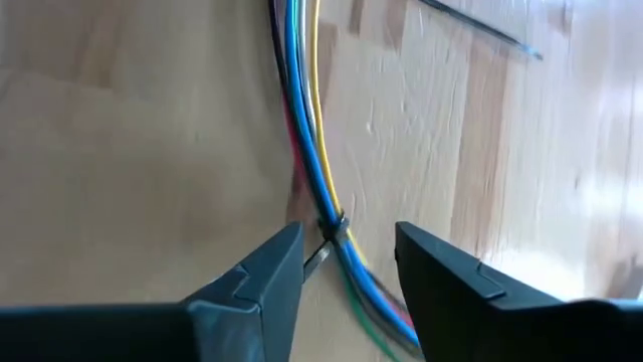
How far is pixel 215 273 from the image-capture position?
113 mm

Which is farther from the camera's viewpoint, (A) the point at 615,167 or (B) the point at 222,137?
(A) the point at 615,167

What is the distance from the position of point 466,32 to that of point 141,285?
181mm

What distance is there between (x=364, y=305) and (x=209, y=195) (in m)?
0.08

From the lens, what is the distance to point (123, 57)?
0.324 feet

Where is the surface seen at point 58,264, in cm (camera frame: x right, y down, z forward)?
(-7.7, 2.4, 9.3)

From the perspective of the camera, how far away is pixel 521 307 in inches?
2.19

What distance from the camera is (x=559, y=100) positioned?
20.2cm

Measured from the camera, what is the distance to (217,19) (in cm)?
11.1

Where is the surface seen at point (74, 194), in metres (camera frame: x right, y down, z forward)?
(-0.073, 0.004, 0.094)

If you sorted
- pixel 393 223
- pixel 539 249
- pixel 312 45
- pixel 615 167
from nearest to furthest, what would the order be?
1. pixel 312 45
2. pixel 393 223
3. pixel 539 249
4. pixel 615 167

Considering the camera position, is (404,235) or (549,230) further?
(549,230)

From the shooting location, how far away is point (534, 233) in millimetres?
195

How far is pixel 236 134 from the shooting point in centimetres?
11.5

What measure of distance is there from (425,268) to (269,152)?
0.225ft

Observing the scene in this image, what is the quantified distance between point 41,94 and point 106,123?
1.7 cm

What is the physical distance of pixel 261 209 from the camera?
12.0 cm
